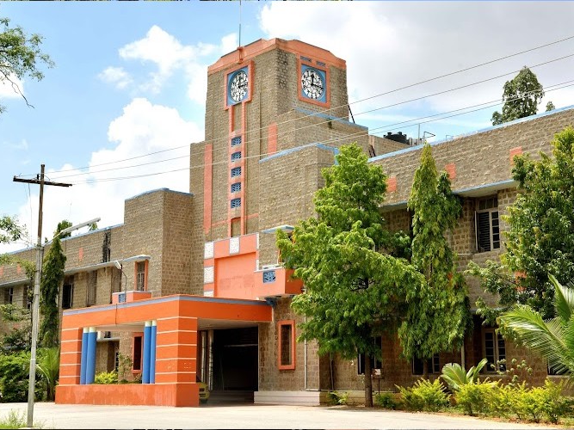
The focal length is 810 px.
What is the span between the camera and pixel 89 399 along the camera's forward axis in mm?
30574

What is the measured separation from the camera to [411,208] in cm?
2431

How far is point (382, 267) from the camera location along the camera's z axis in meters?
23.2

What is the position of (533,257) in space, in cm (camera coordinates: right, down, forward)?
(617, 107, 2027)

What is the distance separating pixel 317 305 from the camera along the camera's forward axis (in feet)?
81.0

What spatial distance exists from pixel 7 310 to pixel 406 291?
1071 inches

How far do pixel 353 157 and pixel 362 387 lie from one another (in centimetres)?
772

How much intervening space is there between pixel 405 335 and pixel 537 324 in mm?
5095

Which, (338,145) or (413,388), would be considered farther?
(338,145)

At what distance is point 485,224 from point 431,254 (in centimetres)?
249

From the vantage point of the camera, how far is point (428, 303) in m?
23.1

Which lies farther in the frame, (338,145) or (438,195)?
(338,145)

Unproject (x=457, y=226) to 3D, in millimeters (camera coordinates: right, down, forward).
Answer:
(5181, 353, 24560)

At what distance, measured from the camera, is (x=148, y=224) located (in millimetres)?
37492

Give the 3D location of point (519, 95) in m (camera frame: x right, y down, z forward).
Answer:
(10.57, -5.46, 36.78)

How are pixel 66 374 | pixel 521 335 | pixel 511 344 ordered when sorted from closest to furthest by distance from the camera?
pixel 521 335
pixel 511 344
pixel 66 374

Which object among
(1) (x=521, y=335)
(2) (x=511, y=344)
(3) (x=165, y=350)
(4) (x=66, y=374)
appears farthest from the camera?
(4) (x=66, y=374)

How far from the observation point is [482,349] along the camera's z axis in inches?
952

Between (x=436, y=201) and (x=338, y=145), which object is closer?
(x=436, y=201)

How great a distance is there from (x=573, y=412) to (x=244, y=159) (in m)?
19.7

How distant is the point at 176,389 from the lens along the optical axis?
26.4 meters

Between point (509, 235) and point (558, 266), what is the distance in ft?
5.92

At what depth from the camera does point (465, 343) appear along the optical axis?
24.3 m
